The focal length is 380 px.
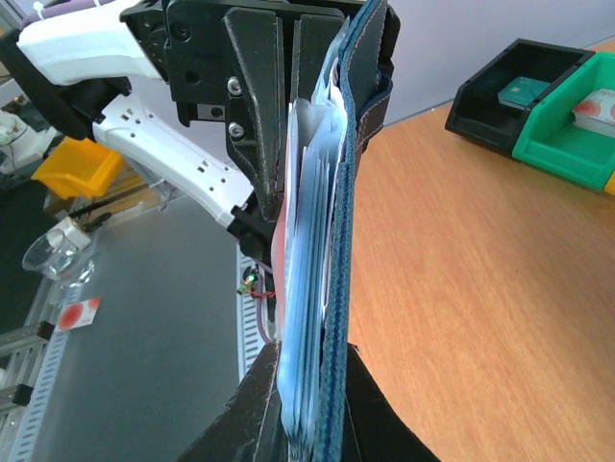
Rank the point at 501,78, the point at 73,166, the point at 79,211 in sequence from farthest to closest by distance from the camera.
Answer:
the point at 79,211 > the point at 73,166 > the point at 501,78

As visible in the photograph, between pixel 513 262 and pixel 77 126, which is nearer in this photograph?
pixel 77 126

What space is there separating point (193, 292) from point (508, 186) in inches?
20.11

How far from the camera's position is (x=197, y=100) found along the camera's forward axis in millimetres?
177

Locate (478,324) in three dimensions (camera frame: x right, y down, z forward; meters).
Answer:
(0.202, 0.112, 0.437)

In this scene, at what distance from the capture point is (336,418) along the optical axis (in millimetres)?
59

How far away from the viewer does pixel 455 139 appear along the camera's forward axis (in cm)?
63.0

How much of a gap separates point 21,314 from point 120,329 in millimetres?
296

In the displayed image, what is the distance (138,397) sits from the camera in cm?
53.7

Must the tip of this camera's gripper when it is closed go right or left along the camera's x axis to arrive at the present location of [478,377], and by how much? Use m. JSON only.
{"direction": "right", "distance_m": 0.186}

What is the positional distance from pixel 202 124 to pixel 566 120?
61.9 centimetres

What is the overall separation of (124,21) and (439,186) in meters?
0.467

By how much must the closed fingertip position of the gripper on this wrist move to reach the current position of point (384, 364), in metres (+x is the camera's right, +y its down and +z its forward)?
(0.094, 0.128, 0.352)

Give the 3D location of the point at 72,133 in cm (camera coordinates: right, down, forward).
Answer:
(-27.0, -11.0, 43.5)

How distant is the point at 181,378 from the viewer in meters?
0.530

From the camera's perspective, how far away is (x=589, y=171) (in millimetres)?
460

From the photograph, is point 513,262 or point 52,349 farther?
point 52,349

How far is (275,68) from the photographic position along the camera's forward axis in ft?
0.434

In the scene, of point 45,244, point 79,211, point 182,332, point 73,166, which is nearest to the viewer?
point 182,332

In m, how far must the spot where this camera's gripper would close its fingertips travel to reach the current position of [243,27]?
0.117

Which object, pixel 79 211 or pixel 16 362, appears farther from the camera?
pixel 79 211

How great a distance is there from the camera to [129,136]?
0.434 meters

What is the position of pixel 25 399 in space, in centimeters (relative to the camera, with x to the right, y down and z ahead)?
(-44.4, 27.3, 59.4)

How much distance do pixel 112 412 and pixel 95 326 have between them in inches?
6.94

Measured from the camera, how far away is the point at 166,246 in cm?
72.1

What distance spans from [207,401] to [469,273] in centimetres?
37.9

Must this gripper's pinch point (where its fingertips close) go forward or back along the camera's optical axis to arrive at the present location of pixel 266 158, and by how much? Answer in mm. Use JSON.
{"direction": "forward", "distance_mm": 25}
